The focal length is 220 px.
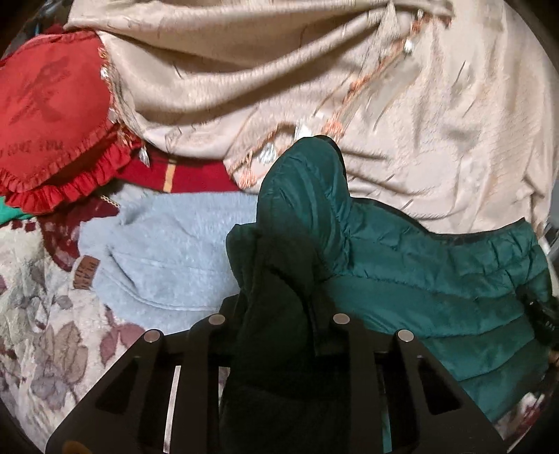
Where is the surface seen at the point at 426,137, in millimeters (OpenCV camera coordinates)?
(257, -158, 281)

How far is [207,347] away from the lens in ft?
0.21

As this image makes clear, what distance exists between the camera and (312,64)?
9.15 inches

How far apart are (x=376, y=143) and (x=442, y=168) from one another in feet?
0.52

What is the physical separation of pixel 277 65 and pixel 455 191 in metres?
0.36

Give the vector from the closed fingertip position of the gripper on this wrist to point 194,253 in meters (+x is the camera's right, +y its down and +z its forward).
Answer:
(-0.088, -0.009, 0.087)

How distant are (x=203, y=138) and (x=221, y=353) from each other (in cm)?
26.4

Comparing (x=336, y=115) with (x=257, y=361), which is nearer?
(x=257, y=361)

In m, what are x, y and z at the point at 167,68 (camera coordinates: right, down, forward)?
(-0.158, -0.232, 0.217)

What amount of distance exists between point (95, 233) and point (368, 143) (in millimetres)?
378

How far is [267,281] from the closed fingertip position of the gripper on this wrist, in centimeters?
4.1

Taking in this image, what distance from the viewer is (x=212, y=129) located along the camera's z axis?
261 mm

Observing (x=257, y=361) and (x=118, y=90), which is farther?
(x=118, y=90)

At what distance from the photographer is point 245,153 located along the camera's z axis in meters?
0.26

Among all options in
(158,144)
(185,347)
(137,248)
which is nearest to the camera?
(185,347)

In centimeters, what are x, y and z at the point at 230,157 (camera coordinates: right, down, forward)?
(-5.9, -9.2, 26.1)

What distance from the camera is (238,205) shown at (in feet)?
0.87

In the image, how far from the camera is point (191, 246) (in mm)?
219

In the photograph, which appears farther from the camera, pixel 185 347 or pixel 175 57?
pixel 175 57

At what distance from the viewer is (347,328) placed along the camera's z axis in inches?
2.79

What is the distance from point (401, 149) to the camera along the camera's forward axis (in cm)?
28.0

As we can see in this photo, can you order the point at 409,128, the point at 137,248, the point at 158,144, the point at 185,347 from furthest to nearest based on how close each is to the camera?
1. the point at 409,128
2. the point at 158,144
3. the point at 137,248
4. the point at 185,347

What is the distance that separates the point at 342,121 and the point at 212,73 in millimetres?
190

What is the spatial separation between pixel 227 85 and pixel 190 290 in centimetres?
24.6

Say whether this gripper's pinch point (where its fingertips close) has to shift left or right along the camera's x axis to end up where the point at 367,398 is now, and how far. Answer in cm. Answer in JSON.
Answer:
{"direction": "right", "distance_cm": 2.5}

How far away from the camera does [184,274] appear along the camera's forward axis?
0.21 m

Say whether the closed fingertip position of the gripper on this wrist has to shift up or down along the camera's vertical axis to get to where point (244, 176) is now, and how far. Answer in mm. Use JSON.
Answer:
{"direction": "up", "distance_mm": 101}
